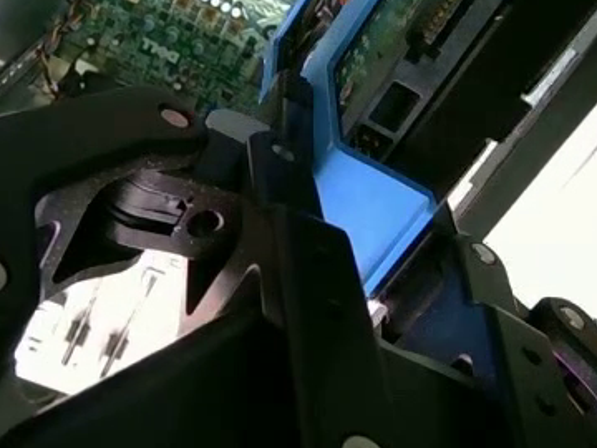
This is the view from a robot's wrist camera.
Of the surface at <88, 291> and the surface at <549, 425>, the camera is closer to the surface at <549, 425>.
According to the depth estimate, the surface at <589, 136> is 493 mm from the camera.
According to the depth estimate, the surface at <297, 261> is 88 mm from the camera.
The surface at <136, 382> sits 71 mm from the camera.
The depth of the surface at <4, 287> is 68 mm.
